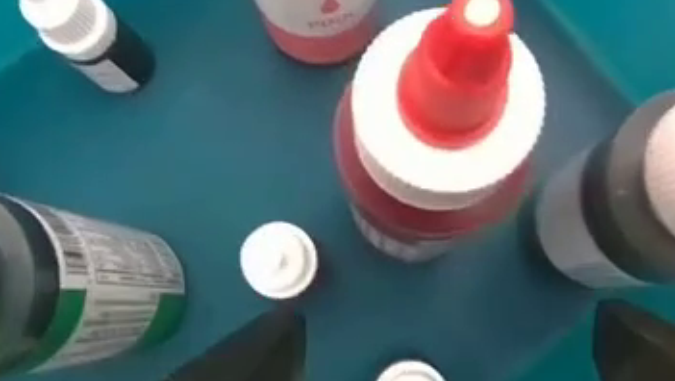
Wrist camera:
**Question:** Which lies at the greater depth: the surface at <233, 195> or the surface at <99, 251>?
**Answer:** The surface at <233, 195>.

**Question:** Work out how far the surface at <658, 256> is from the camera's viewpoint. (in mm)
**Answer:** 101 mm or so.

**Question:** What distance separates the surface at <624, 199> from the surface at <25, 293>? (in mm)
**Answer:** Roughly 102 mm.

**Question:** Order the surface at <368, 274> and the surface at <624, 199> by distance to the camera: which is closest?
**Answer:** The surface at <624, 199> is nearer.

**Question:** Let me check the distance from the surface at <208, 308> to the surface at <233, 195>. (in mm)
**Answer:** roughly 33 mm

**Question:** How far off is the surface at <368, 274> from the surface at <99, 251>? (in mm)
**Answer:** Around 74 mm, point to point.

